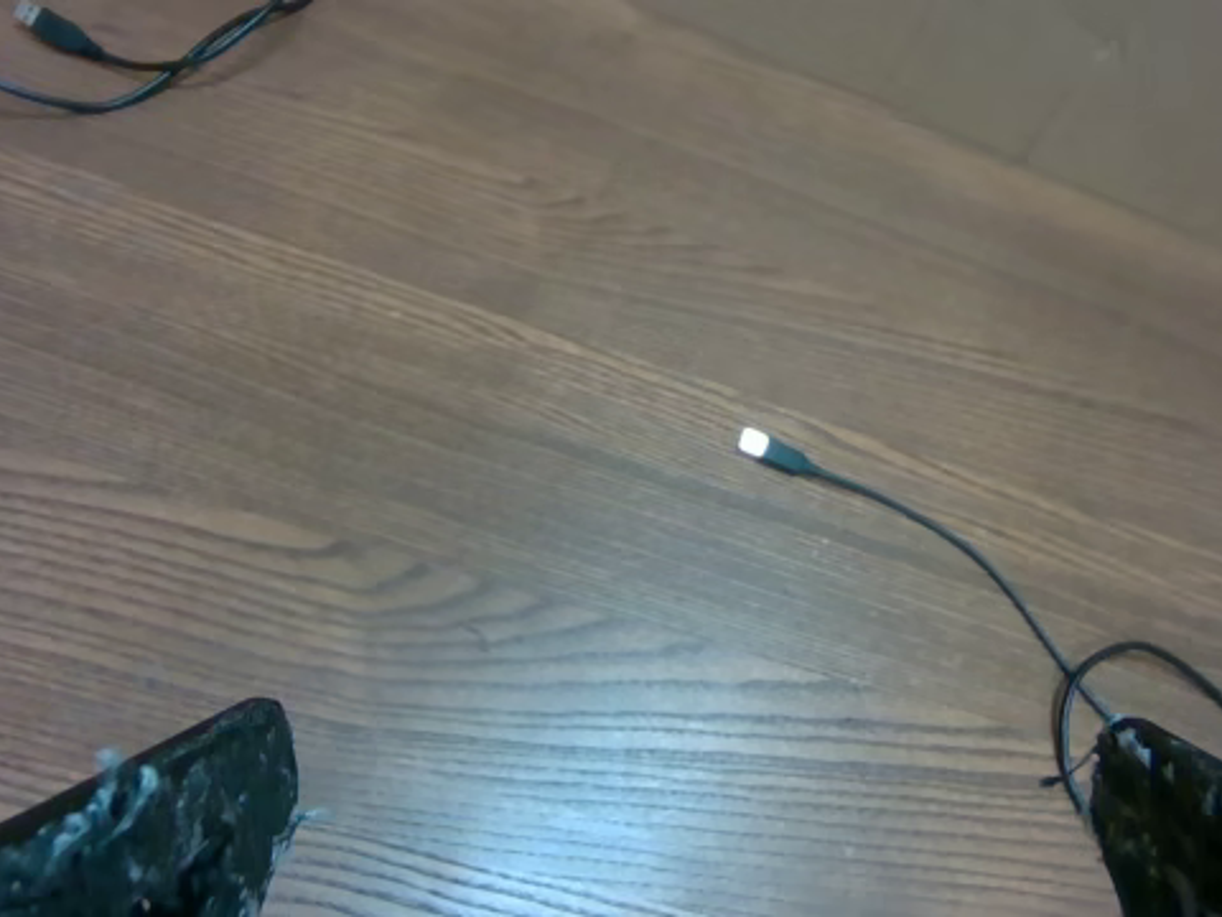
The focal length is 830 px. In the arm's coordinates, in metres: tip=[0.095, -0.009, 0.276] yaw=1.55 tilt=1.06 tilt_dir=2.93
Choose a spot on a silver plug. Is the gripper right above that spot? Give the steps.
Silver plug: at (757, 447)
Spot straight below the gripper: below the image
Offset right in the image ≈ 0.128 m
Offset up in the image ≈ 0.250 m
Image right, in the arm's axes = (cos(yaw), sin(yaw)) = (cos(1.55), sin(1.55)) = (0.021, 1.000)
Image up, in the arm's axes = (-sin(yaw), cos(yaw)) = (-1.000, 0.021)
Move = offset right · image right + offset up · image up = 0.128 · (0.021, 1.000) + 0.250 · (-1.000, 0.021) = (-0.247, 0.133) m
New position = tip + move = (0.095, -0.009) + (-0.247, 0.133) = (-0.152, 0.124) m
Distance to move = √((-0.247)² + 0.133²) = 0.281 m
Lined up (within 0.02 m)? 0.281 ≥ 0.02, so no
